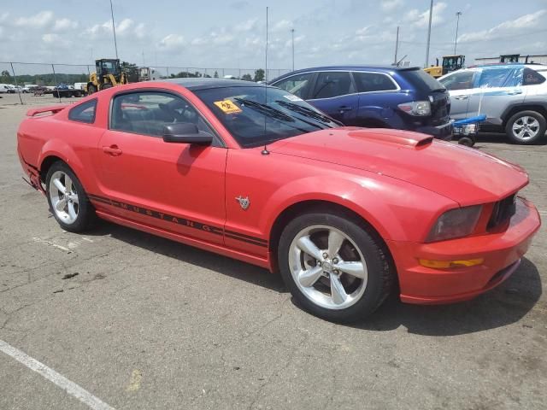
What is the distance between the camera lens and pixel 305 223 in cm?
286

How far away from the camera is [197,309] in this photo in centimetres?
311

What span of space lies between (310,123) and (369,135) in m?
0.56

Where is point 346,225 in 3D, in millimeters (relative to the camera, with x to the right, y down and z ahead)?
(429, 118, 2689)

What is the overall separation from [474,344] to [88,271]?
9.54ft

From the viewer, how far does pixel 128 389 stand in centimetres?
234

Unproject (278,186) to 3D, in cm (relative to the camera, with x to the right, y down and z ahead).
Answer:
(3, -12, 295)

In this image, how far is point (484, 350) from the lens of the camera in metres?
2.58

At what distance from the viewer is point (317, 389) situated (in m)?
2.31

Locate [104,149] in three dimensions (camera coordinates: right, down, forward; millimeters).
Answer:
(-1460, -484, 3965)

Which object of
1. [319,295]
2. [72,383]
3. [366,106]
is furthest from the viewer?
[366,106]

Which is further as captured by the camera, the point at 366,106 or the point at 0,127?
the point at 0,127

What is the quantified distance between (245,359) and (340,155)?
139 cm

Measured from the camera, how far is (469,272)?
2521 millimetres

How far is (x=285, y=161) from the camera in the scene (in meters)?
2.99

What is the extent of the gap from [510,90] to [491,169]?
7.85 metres

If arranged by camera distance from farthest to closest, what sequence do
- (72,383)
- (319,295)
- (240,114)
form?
(240,114) > (319,295) > (72,383)

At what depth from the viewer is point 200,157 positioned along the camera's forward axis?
3.31 metres

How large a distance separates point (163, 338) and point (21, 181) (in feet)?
17.7

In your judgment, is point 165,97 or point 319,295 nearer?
point 319,295

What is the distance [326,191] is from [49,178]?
10.6 feet

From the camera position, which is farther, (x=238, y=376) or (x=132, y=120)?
(x=132, y=120)

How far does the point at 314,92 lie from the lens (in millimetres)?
7664
